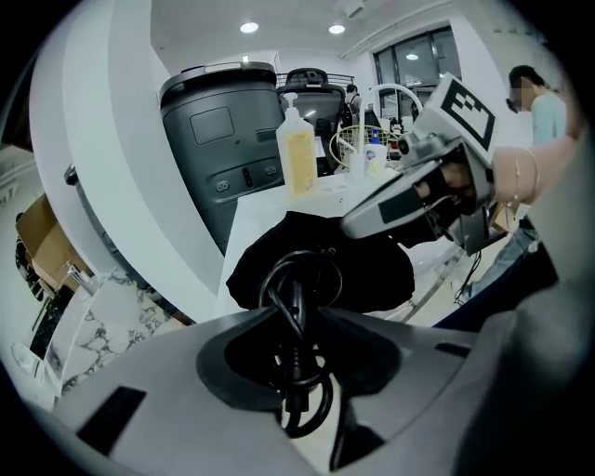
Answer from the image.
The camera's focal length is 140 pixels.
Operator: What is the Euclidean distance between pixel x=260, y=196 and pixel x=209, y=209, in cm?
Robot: 27.6
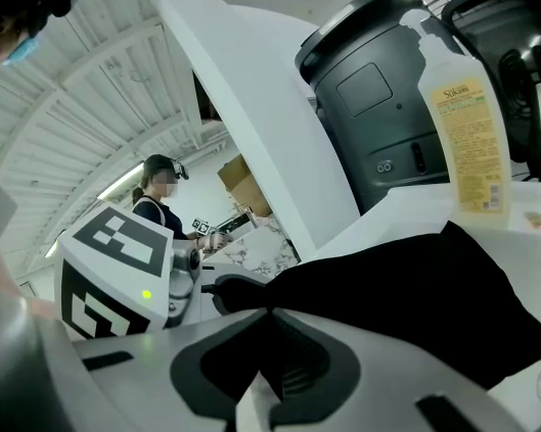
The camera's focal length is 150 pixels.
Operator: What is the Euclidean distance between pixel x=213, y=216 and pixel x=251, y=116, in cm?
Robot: 339.5
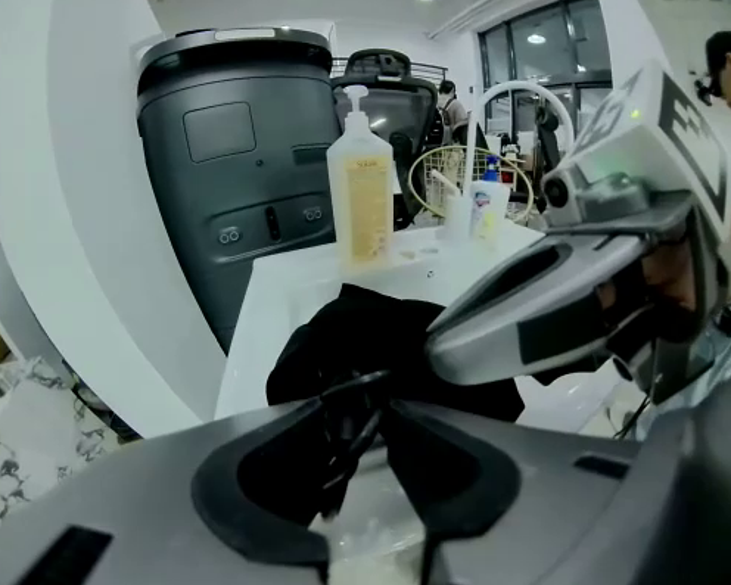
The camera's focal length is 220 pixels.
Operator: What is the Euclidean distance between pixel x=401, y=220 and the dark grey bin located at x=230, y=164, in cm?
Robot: 82.8
